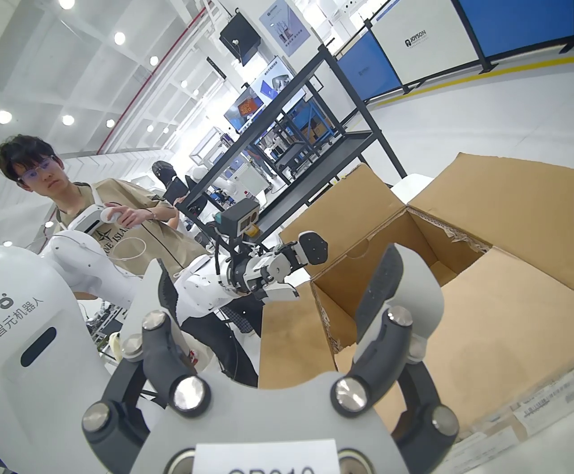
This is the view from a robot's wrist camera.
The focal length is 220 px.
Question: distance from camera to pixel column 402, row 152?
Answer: 208.7 centimetres.

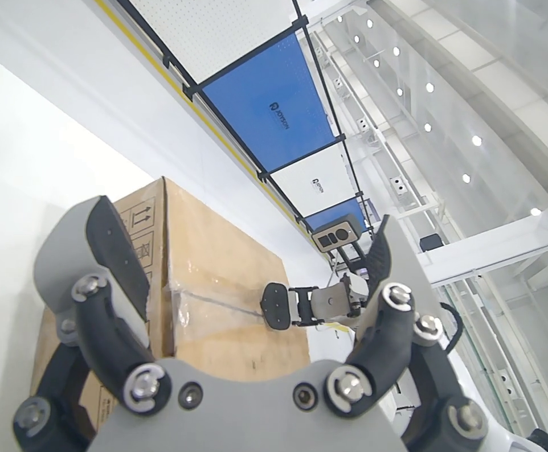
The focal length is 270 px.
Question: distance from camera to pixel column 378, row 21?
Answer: 602.0 centimetres.

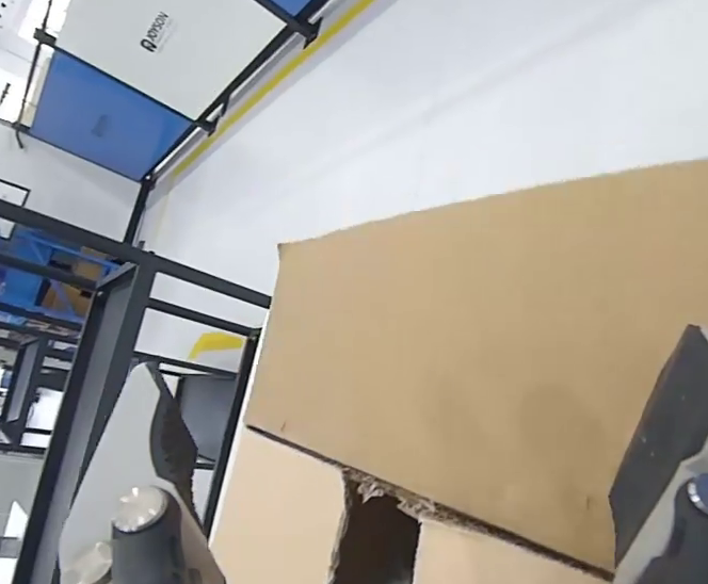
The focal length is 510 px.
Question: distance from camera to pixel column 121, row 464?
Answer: 9.6 centimetres.

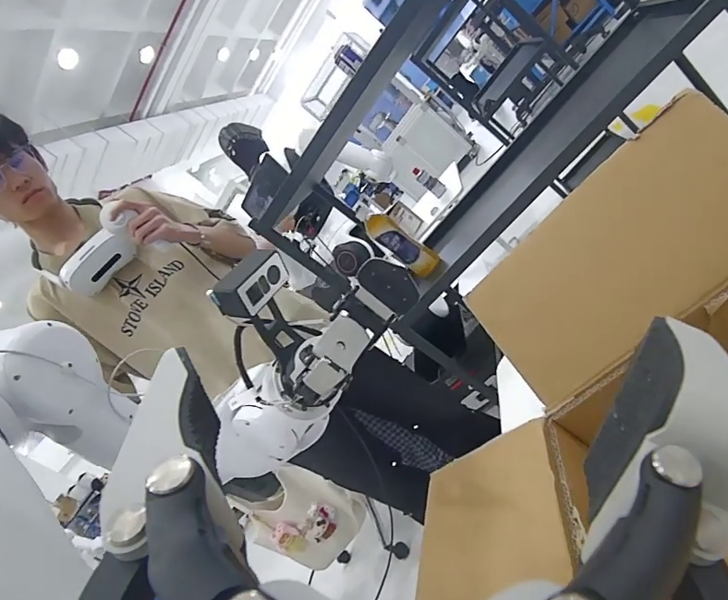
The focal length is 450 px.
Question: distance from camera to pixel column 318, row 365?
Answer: 38.9 centimetres.

